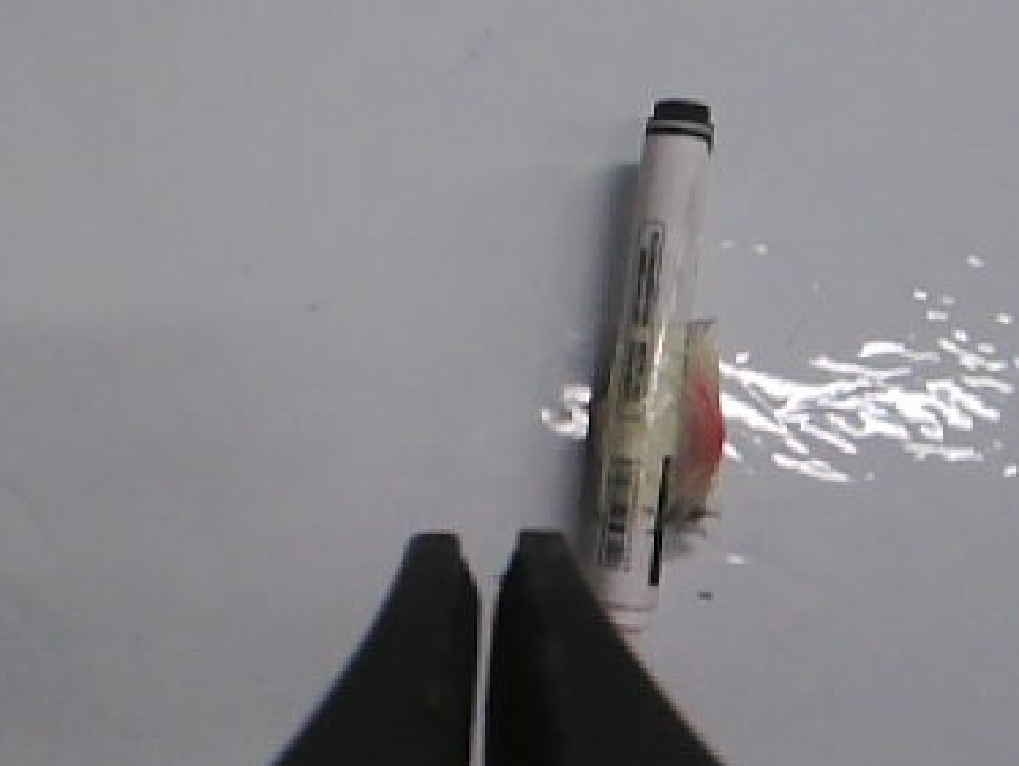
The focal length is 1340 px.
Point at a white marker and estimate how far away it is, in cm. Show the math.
Location: (638, 412)
Edge pixels: (610, 361), (681, 369)
Span in pixels = √((681 − 610)² + (369 − 361)²) = 71 px
Actual span ≈ 1.6 cm
Distance = focal length × actual span ÷ span in pixels = 1340 × 1.6 ÷ 71 = 30.2 cm
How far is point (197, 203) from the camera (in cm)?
31.3
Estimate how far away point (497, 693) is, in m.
0.101
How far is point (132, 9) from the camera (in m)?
0.318
